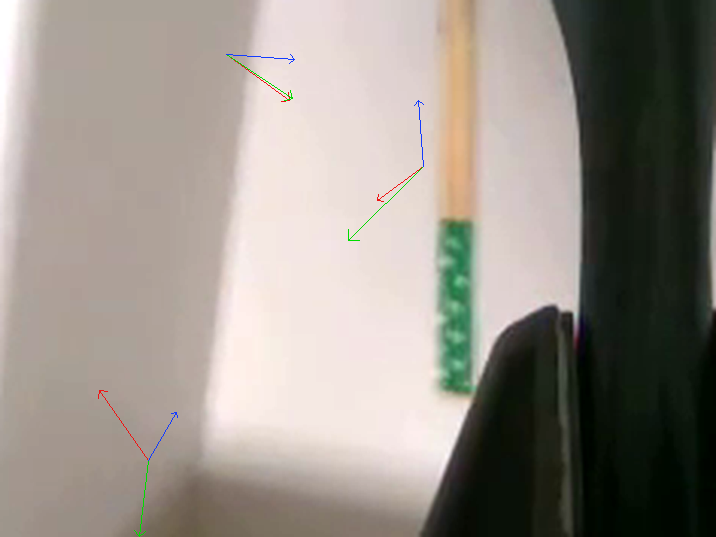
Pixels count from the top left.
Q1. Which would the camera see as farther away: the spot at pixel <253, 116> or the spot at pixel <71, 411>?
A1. The spot at pixel <253, 116>.

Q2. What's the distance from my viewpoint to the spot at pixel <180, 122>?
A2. 396 millimetres.

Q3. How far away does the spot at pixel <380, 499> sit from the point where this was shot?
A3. 422 millimetres.

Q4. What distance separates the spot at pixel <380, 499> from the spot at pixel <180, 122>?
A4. 169 millimetres.

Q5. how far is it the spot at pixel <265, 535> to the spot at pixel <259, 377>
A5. 68 millimetres.

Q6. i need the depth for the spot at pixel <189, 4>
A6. 390 millimetres.

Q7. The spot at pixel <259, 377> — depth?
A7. 442 millimetres.

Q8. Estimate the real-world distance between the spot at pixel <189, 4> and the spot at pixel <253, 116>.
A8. 61 millimetres.

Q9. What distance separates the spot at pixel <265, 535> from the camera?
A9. 437 millimetres.

